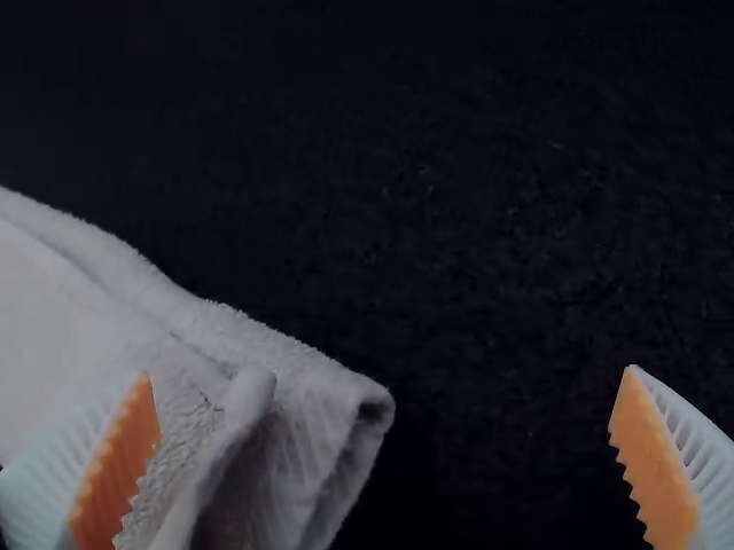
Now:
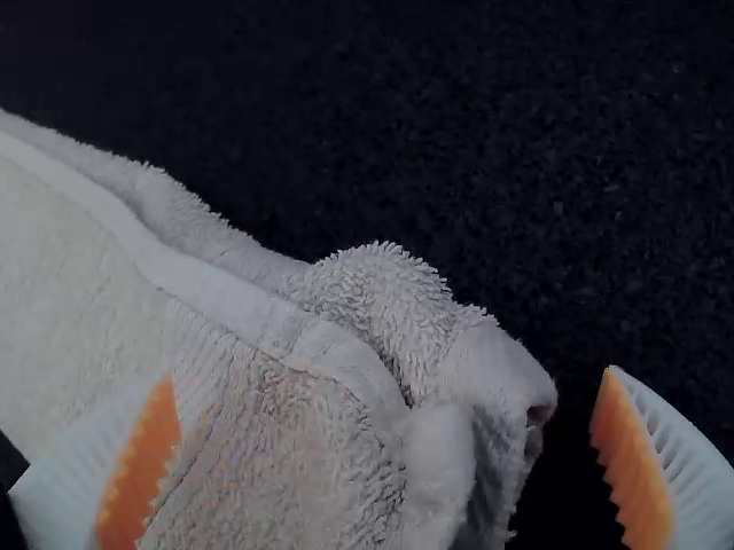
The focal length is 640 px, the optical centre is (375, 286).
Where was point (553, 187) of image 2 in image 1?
[381, 177]
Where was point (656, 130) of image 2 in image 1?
[463, 123]
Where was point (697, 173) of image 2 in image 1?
[496, 148]
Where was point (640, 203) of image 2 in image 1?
[448, 177]
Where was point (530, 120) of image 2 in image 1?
[367, 133]
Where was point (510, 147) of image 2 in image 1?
[351, 154]
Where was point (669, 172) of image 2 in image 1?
[472, 151]
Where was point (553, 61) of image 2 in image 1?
[387, 87]
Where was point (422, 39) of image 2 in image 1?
[293, 87]
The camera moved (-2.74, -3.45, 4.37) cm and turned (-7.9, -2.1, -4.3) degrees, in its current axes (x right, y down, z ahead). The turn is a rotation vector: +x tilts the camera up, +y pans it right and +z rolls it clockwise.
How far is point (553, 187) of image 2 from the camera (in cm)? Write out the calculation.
Same point in image 1: (381, 177)
Lens distortion: too large to triangulate
Estimated depth ≈ 13.4 cm
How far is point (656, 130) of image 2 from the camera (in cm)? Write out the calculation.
Same point in image 1: (463, 123)
Lens distortion: too large to triangulate
Estimated depth ≈ 12.8 cm
